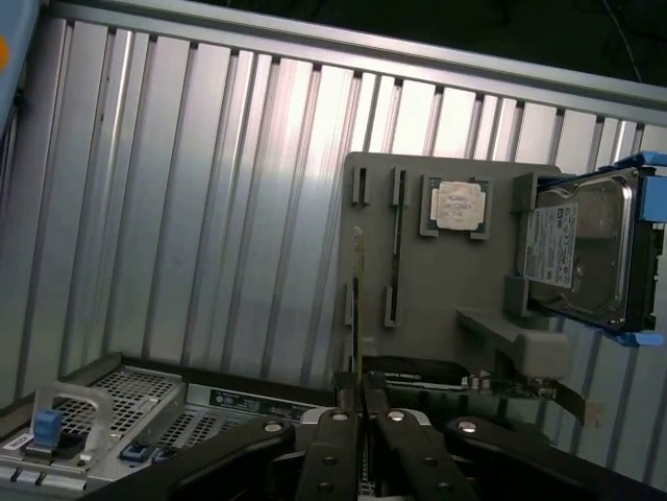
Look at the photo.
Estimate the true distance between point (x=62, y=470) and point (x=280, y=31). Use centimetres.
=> 38 centimetres
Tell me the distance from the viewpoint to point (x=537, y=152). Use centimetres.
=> 40 centimetres
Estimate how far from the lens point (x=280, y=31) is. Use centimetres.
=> 39 centimetres
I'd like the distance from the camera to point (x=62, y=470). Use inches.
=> 9 inches
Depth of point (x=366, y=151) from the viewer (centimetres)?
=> 39 centimetres
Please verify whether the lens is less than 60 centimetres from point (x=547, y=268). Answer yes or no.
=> yes
